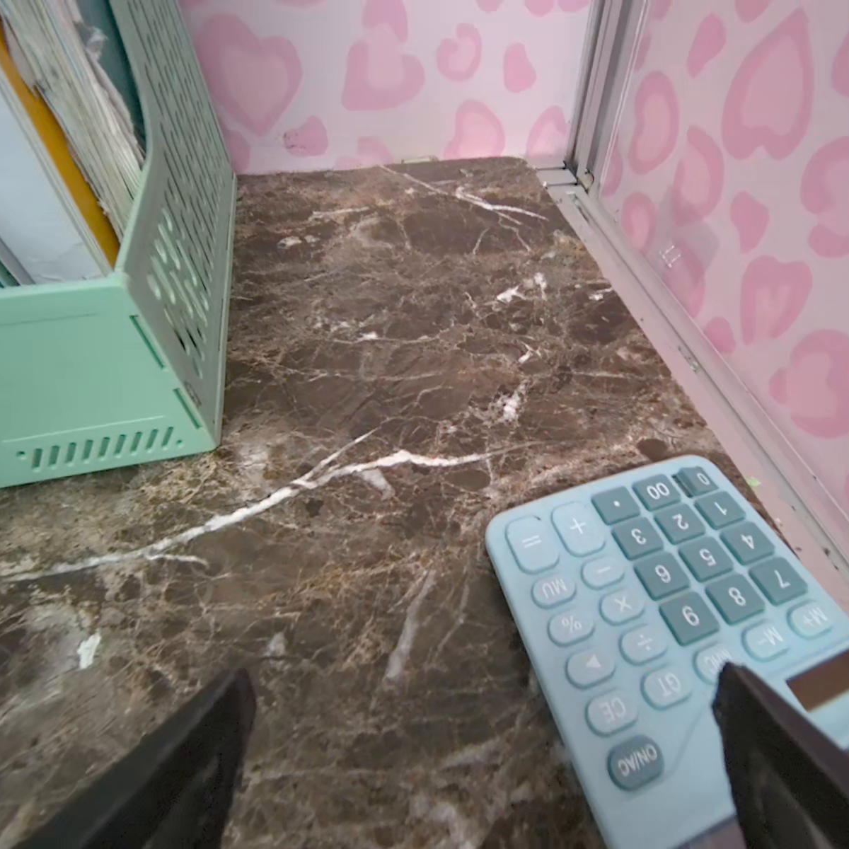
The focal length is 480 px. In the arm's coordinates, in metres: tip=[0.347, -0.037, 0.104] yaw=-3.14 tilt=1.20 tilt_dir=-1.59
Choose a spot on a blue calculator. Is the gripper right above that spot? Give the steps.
Blue calculator: at (673, 610)
Spot straight below the gripper: (468, 776)
Offset right in the picture ≈ 0.075 m
Offset up in the picture ≈ 0.046 m
Picture right, in the arm's axes = (cos(yaw), sin(yaw)) = (cos(-3.14), sin(-3.14)) = (-1.000, -0.002)
Picture up, in the arm's axes = (-sin(yaw), cos(yaw)) = (0.002, -1.000)
Move = offset right · picture right + offset up · picture up = 0.075 · (-1.000, -0.002) + 0.046 · (0.002, -1.000) = (-0.075, -0.046) m
Goal = tip + move = (0.347, -0.037) + (-0.075, -0.046) = (0.272, -0.083) m
Length of the move = √((-0.075)² + (-0.046)²) = 0.088 m
Lined up (within 0.02 m)? 0.088 ≥ 0.02, so no
